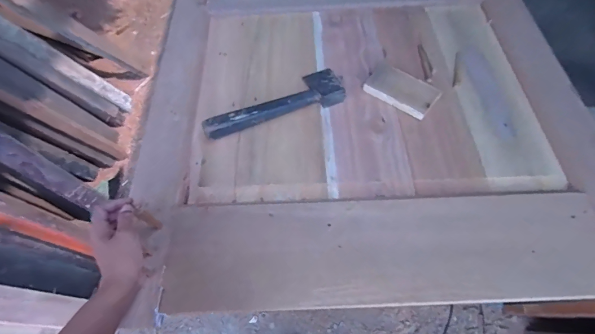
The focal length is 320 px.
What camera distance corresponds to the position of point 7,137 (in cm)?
112.5

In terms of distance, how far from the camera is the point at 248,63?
2.684 ft

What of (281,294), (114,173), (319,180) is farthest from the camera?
(114,173)

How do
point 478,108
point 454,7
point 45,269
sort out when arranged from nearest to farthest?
point 478,108
point 454,7
point 45,269

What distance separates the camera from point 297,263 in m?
0.576

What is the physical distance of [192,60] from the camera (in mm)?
835

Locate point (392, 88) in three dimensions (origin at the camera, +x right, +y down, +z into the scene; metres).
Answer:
(0.214, -0.177, 0.730)

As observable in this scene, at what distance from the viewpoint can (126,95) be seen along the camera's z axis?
1.784m

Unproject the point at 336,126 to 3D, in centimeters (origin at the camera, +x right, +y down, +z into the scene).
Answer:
(8.7, -9.1, 72.7)

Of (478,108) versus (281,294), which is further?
(478,108)

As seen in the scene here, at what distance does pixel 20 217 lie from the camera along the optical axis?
1.087m

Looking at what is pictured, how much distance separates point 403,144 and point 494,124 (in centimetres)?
22.4

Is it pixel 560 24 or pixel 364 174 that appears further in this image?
pixel 560 24

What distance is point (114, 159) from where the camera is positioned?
1.619m

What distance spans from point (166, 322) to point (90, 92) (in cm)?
111.5

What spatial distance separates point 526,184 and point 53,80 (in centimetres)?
174.6

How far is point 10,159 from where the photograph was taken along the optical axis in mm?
1127

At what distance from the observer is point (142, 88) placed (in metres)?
1.844

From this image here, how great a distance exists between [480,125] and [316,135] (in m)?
0.377

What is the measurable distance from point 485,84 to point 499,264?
1.481 ft

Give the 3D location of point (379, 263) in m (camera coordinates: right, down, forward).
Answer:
(0.144, 0.170, 0.573)

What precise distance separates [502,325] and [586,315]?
1.047ft
